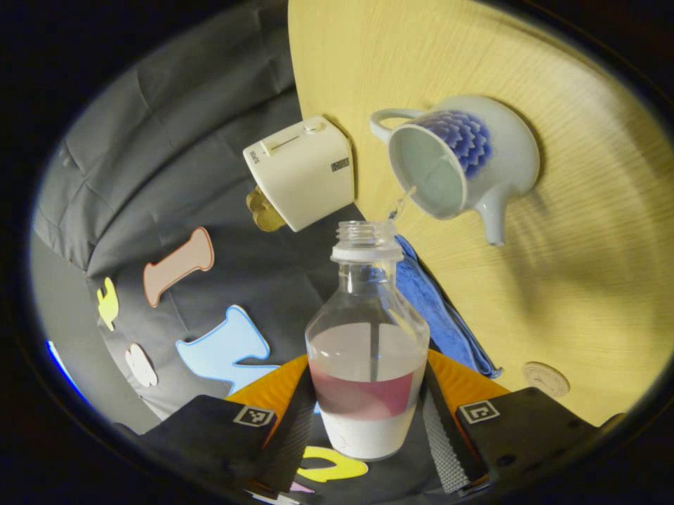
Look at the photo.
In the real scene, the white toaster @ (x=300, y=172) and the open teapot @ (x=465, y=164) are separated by 275 millimeters, point to point.
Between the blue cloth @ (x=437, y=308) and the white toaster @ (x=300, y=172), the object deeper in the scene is the blue cloth.
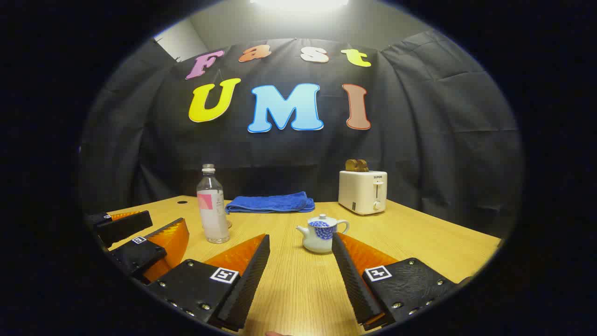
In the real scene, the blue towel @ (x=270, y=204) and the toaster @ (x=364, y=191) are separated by 349 millimeters, point to point.
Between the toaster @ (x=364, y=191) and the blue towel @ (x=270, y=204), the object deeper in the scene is the blue towel.
